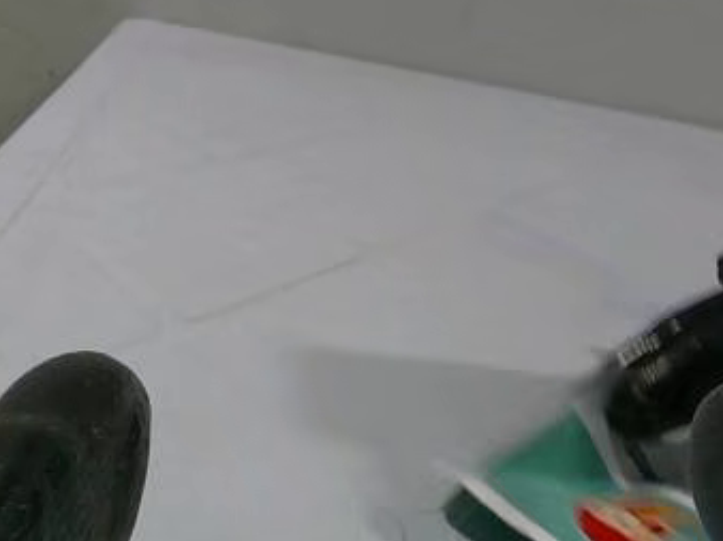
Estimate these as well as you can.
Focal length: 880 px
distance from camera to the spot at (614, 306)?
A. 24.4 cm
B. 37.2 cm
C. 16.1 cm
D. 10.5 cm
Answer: B. 37.2 cm
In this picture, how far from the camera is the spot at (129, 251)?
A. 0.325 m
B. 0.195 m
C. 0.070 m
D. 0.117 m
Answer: A. 0.325 m
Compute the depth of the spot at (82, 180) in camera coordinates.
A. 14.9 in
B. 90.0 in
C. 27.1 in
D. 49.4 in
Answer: A. 14.9 in
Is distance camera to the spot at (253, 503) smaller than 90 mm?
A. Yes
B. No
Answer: B. No
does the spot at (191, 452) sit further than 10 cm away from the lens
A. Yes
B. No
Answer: A. Yes
